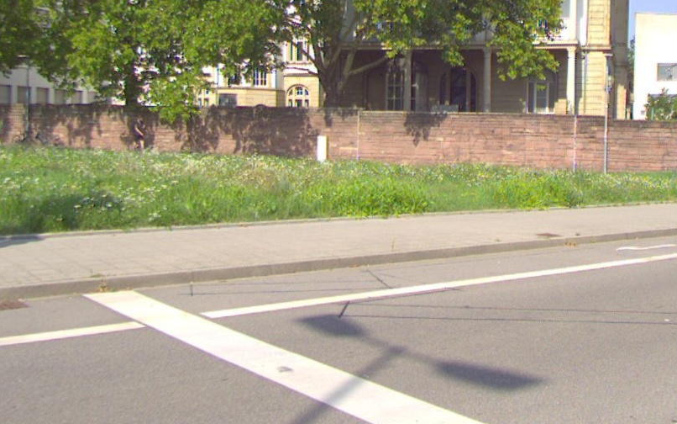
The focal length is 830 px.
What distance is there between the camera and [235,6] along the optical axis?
1244 inches

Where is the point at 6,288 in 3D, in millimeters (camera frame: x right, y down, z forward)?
(-3172, 693, 8297)

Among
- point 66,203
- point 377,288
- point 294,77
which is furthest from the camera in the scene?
point 294,77

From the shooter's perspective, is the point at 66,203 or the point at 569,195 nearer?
the point at 66,203

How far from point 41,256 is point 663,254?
8.17 metres

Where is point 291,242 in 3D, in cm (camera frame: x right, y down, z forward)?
(-62, 39, 1121)

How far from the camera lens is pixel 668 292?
8648 mm

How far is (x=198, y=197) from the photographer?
13049 mm

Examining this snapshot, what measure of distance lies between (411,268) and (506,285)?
1523 millimetres

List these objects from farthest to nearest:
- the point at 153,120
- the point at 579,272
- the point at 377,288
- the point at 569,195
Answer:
the point at 153,120 > the point at 569,195 > the point at 579,272 > the point at 377,288

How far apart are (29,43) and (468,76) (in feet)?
79.8

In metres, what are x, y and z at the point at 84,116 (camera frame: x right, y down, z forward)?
(-12.60, -4.63, 42.28)

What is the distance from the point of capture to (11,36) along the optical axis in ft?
156

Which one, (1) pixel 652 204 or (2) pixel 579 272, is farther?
(1) pixel 652 204

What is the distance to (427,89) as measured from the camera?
47.4 meters

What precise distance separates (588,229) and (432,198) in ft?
10.2

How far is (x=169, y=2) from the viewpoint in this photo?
34359 millimetres

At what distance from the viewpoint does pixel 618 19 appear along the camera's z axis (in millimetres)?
54369

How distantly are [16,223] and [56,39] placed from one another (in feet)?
105

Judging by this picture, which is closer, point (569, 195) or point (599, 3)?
point (569, 195)

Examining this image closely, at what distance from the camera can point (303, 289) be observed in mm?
8754

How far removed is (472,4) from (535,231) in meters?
25.0

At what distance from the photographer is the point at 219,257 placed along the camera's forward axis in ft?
33.2
